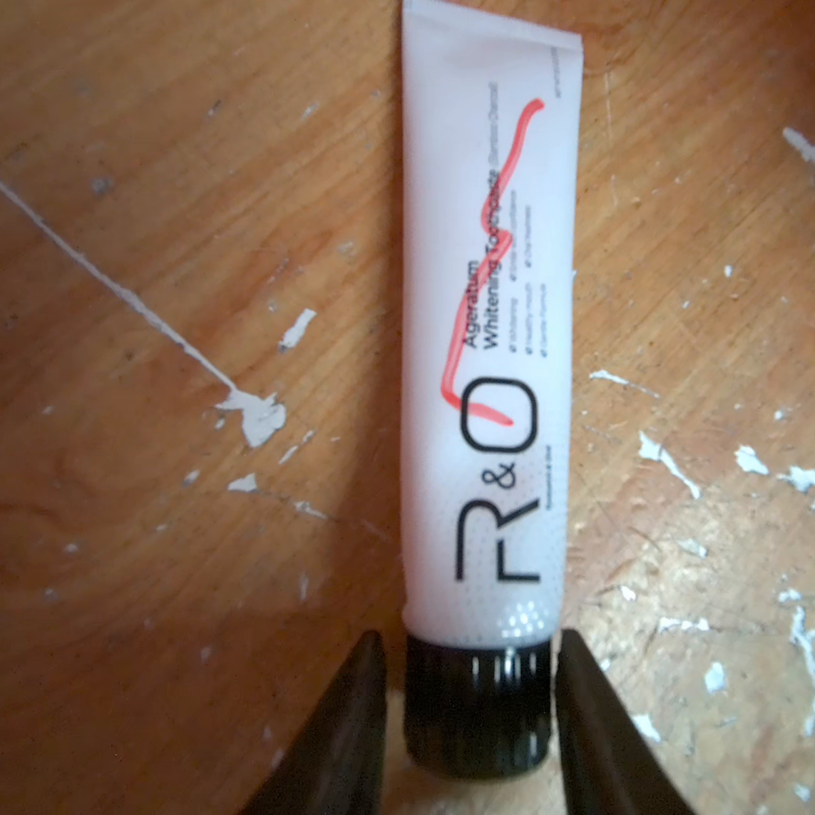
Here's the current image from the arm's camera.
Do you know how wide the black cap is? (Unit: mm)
27 millimeters
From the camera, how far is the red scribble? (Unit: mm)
95 millimeters
